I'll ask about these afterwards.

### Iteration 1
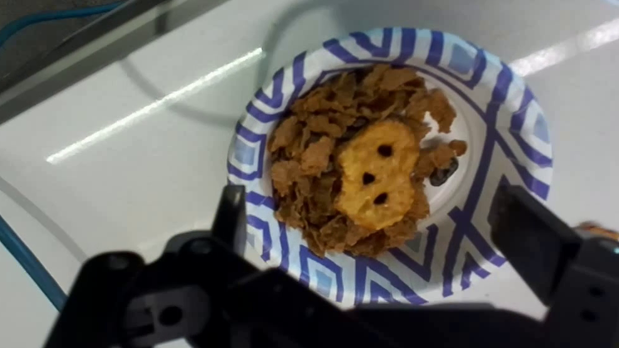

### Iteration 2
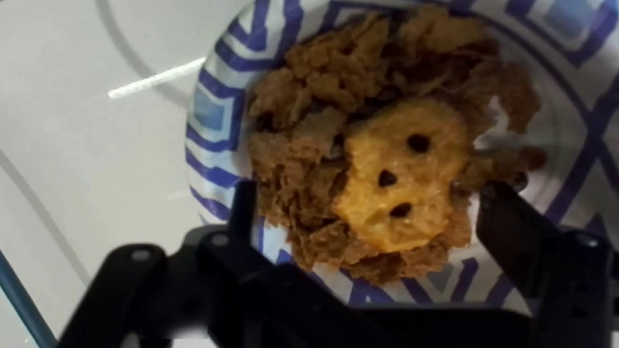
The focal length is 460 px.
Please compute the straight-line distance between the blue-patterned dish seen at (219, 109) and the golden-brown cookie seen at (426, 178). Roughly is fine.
Approximately 3 in
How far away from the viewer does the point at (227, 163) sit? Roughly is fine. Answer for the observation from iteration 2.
Approximately 6 in
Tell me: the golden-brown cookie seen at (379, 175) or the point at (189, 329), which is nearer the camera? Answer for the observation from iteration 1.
The point at (189, 329)
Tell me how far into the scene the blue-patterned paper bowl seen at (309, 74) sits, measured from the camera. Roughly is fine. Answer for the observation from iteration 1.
Approximately 8 in
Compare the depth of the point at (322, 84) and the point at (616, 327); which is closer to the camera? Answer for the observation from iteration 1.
The point at (616, 327)
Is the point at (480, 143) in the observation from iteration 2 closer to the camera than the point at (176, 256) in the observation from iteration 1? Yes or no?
No
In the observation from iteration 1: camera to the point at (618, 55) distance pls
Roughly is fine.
Approximately 9 in
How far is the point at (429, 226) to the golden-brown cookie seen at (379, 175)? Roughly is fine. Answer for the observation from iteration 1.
Approximately 2 in
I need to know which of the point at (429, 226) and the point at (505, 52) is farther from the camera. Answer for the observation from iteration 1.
The point at (429, 226)
